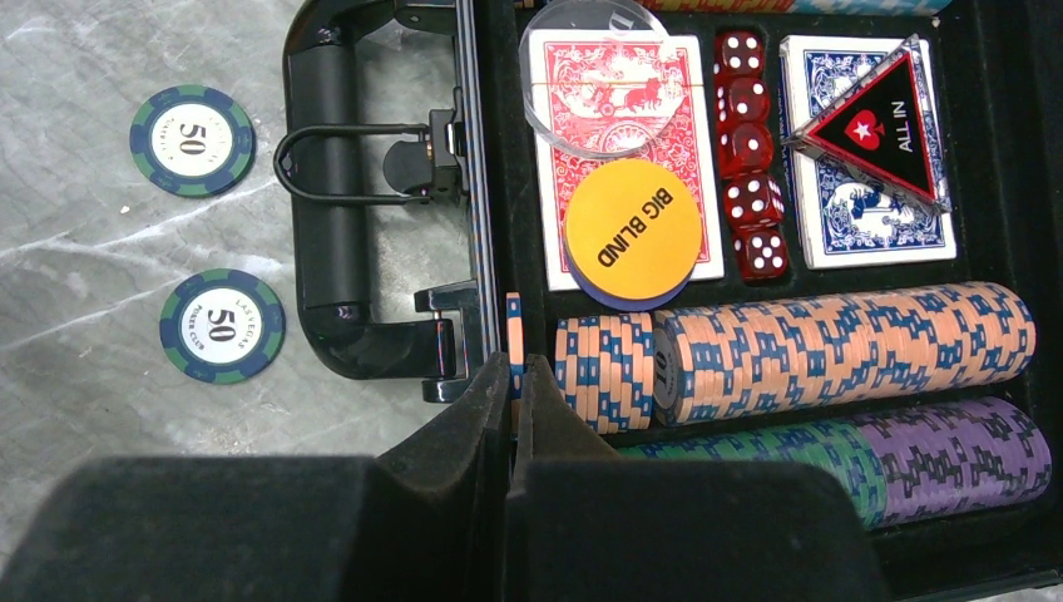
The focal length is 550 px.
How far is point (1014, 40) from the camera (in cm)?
20.1
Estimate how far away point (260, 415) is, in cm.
19.0
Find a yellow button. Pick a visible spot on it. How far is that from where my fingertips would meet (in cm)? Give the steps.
Where the fingertips would meet: pixel (520, 367), depth: about 14.9 cm
Yellow button: pixel (632, 218), depth: about 18.2 cm
Ahead = object depth - fingertip depth = 18.2 - 14.9 = 3.3 cm
Right of the fingertips: about 3.6 cm
Down from the fingertips: about -4.5 cm
Total distance = sqrt(ahead^2 + right^2 + down^2) = sqrt(3.3^2 + 3.6^2 + (-4.5)^2) = 6.6 cm
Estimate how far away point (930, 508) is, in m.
0.18
